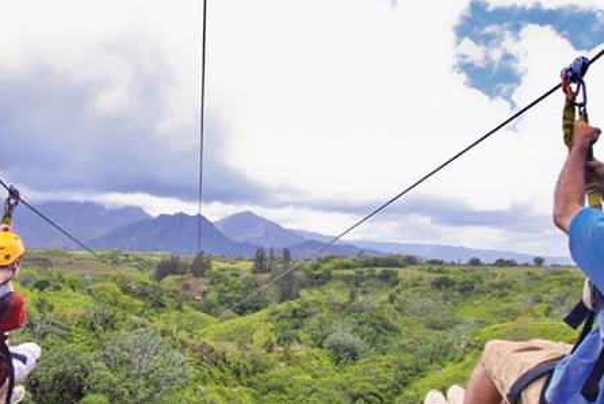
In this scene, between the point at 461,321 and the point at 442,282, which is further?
the point at 442,282

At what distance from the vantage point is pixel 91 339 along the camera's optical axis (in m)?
32.5

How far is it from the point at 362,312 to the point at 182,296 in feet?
98.5

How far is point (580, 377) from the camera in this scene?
183 cm

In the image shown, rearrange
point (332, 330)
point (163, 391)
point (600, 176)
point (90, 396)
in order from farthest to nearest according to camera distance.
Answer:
point (332, 330), point (163, 391), point (90, 396), point (600, 176)

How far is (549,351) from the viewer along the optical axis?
2.22m

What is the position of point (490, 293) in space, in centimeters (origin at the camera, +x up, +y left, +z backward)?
(-1406, -2780, -7230)

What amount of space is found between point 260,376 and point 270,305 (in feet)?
105

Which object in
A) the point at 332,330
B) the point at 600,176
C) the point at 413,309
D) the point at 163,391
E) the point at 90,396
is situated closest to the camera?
the point at 600,176

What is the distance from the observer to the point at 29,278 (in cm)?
4937

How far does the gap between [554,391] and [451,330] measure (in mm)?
60288

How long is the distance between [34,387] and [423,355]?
39452mm

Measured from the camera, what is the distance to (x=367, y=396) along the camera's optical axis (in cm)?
3884

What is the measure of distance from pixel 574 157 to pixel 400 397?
138ft

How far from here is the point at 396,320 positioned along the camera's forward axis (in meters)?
63.8

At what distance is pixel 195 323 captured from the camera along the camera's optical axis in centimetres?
6000

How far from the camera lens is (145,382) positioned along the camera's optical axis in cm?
2827

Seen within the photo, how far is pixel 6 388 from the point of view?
136 inches

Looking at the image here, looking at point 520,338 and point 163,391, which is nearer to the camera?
point 163,391

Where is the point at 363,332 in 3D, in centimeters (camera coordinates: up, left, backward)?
(-1677, -742, -5821)

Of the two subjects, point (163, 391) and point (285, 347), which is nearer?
point (163, 391)

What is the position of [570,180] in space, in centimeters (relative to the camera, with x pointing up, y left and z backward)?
(8, -105, -198)

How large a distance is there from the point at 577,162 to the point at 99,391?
95.9ft
